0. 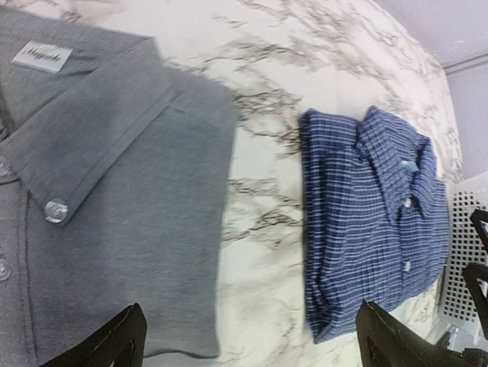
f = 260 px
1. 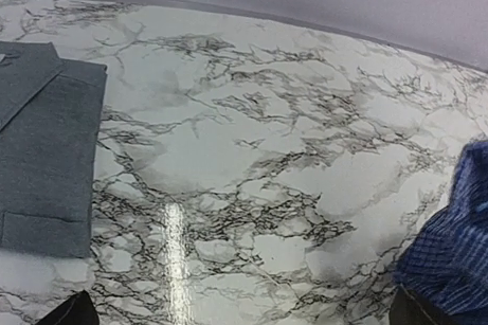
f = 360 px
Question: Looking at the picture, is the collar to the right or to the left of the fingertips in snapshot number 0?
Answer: Right.

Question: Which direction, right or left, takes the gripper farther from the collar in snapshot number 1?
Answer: Right.

